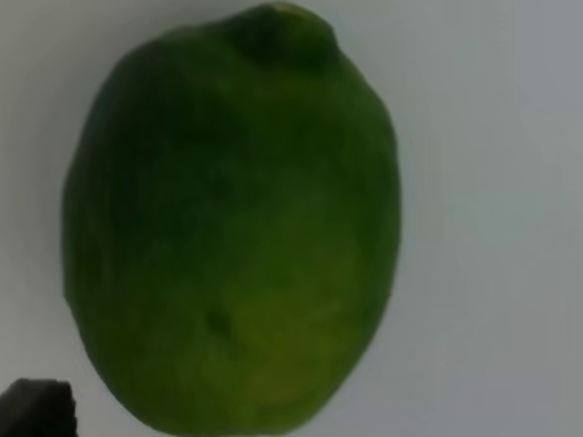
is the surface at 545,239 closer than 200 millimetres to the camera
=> No.
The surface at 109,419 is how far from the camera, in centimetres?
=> 24.6 centimetres.
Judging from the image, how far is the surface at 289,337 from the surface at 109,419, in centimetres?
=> 9.5 centimetres.
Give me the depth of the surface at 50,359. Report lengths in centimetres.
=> 23.8 centimetres.
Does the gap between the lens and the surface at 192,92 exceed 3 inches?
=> Yes.
